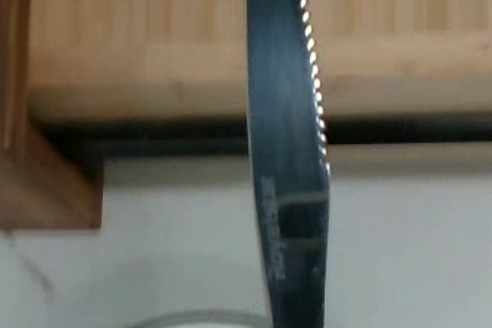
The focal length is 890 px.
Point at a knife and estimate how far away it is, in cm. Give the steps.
Location: (285, 112)
Opposite edges: (253, 179), (327, 171)
Apparent span = √((327 - 253)² + (179 - 171)²) = 74 px
Physical span ≈ 1.5 cm
Depth = focal length · physical span / apparent span = 890 · 1.5 / 74 = 18.0 cm
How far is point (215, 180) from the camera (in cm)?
43.2
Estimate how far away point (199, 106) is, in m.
0.333
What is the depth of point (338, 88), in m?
0.312
